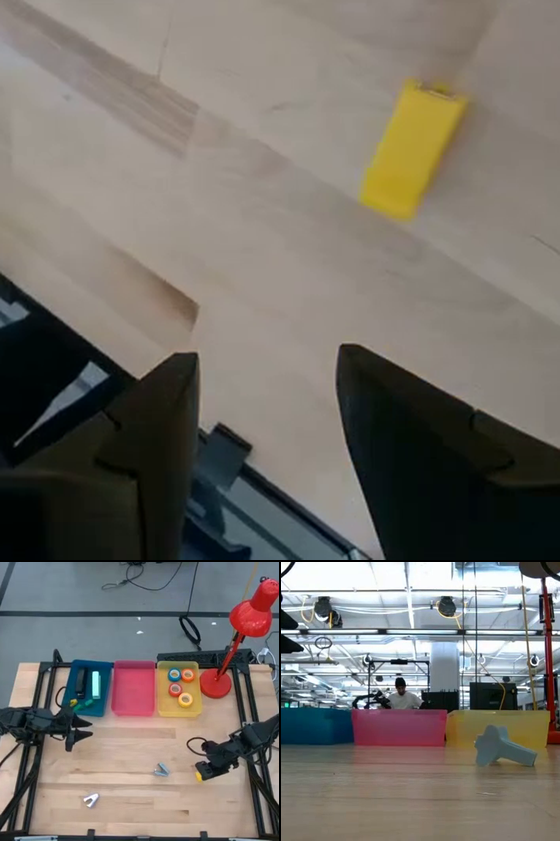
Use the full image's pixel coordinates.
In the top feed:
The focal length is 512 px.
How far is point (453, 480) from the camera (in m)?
0.062
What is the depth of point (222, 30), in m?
0.180
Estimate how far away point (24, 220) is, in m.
0.316
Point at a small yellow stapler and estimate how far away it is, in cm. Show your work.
Position in the image: (412, 146)
Opposite edges: (384, 134), (441, 162)
Size in the image = √((441 - 384)² + (162 - 134)²) = 64 px
Real size ≈ 1.8 cm
Depth = focal length · real size / size in the image = 512 · 1.8 / 64 = 14.4 cm
